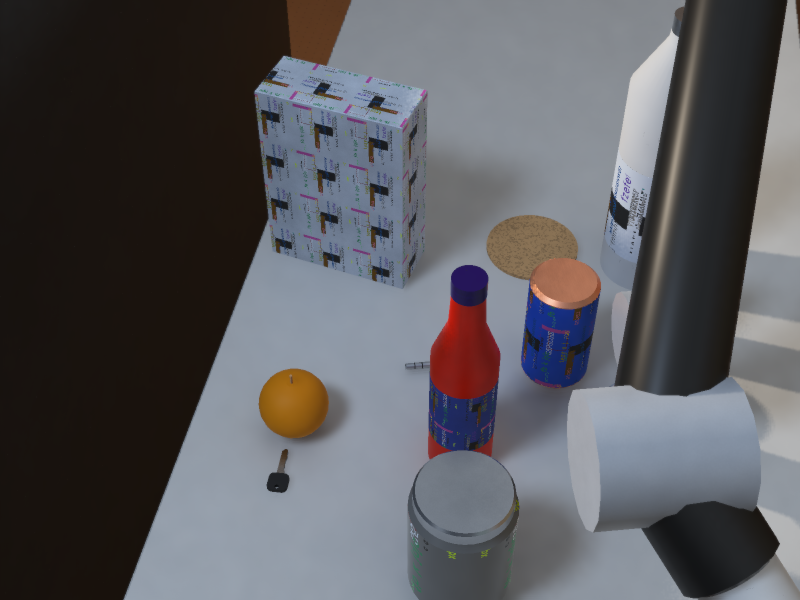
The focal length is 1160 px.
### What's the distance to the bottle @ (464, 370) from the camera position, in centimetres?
96.7 centimetres.

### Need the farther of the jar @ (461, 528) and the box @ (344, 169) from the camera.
The box.

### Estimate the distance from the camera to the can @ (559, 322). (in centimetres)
107.1 centimetres.

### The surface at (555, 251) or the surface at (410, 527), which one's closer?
The surface at (410, 527).

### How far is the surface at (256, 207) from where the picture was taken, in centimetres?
224.0 centimetres.

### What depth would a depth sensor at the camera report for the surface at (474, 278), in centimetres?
92.5 centimetres.

